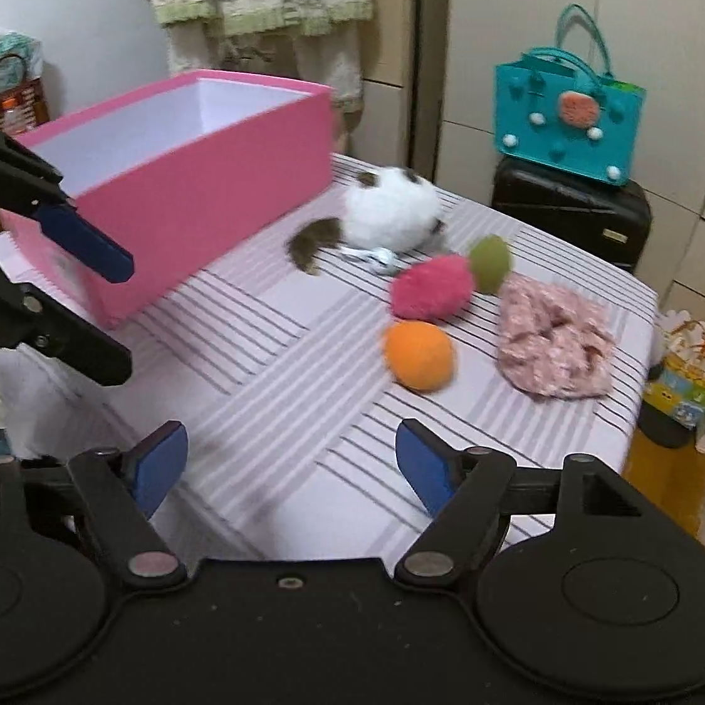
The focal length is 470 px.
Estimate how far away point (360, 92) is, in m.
1.256
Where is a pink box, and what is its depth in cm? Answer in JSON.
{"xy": [183, 166], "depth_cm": 31.1}
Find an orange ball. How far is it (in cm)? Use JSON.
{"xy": [416, 349], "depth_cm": 26.4}
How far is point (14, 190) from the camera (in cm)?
18.0
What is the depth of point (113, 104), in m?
0.436
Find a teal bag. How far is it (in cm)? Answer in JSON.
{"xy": [569, 118], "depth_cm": 68.7}
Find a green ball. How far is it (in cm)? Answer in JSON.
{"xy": [489, 256], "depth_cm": 32.3}
